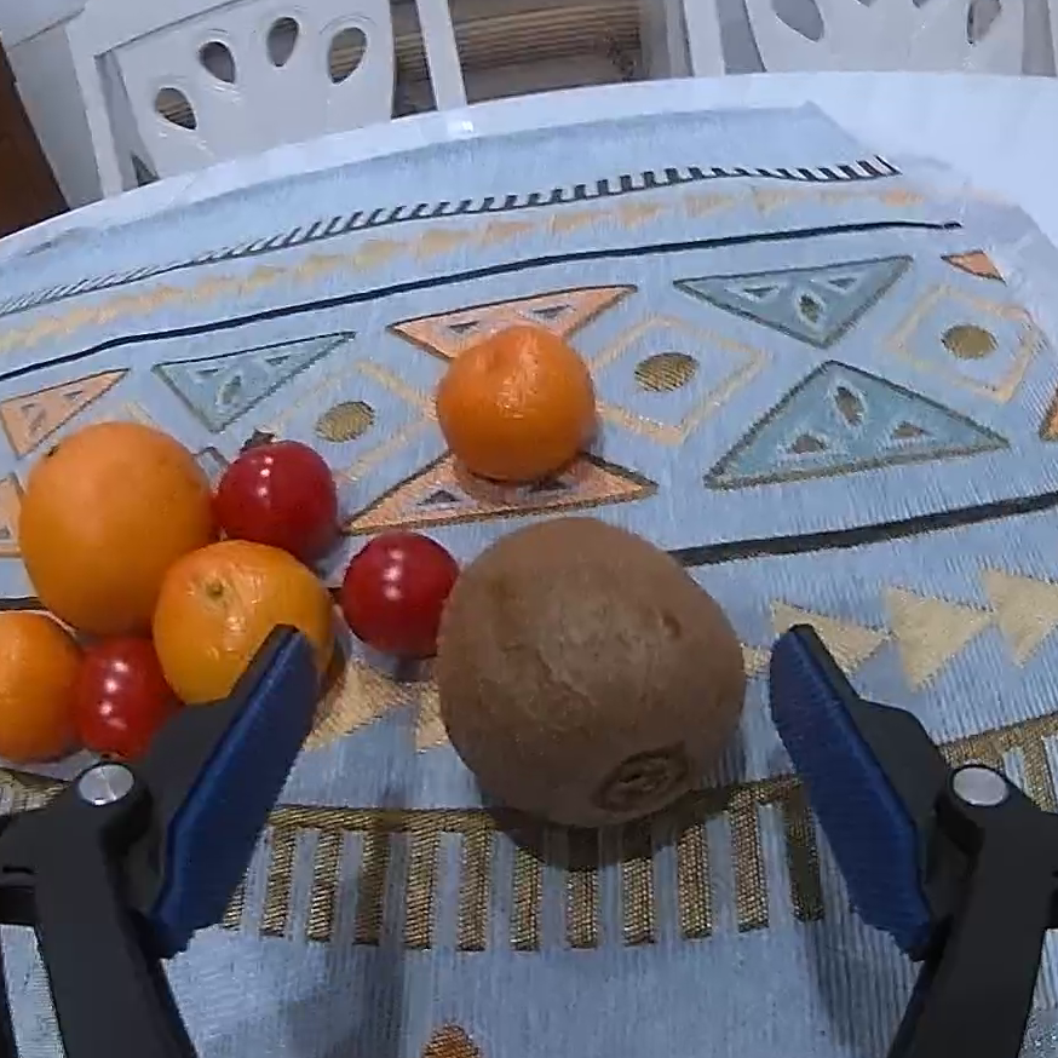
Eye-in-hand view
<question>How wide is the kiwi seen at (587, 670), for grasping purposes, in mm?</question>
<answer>About 52 millimetres, judging by the image.</answer>
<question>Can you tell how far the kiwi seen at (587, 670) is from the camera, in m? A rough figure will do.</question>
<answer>About 0.11 metres from the camera.</answer>
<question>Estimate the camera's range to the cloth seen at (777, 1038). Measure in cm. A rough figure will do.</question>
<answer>Somewhere near 10 centimetres.</answer>
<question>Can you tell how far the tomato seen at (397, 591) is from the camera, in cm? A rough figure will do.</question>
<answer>Roughly 16 centimetres.</answer>
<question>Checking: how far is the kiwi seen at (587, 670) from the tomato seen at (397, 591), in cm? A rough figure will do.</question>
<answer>About 6 centimetres apart.</answer>
